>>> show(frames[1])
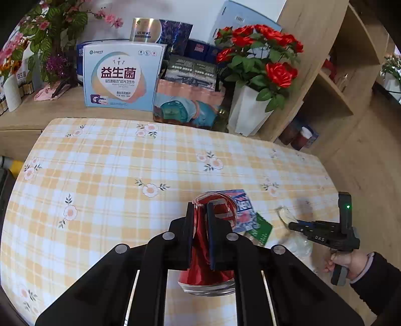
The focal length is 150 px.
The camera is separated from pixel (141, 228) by 23cm.
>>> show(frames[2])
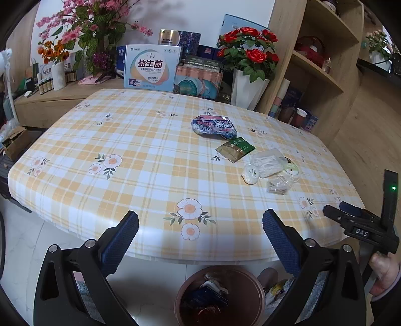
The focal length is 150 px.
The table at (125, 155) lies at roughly 28cm from the camera.
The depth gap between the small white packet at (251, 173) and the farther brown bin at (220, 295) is 11cm.
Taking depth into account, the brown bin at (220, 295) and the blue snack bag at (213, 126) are 58cm apart.
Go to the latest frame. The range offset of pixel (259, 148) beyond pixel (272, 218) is 32cm.
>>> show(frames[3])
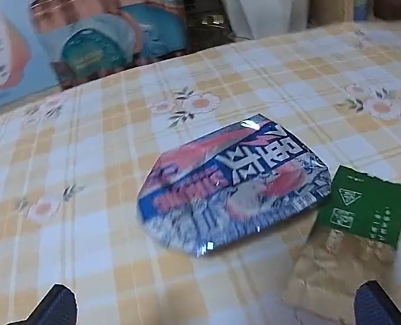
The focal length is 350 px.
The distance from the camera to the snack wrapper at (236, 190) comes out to 21cm.
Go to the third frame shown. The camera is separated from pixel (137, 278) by 20cm.
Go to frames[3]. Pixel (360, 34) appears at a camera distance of 43cm.
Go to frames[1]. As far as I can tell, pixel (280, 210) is 34cm from the camera.
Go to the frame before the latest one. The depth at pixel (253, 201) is 27cm.
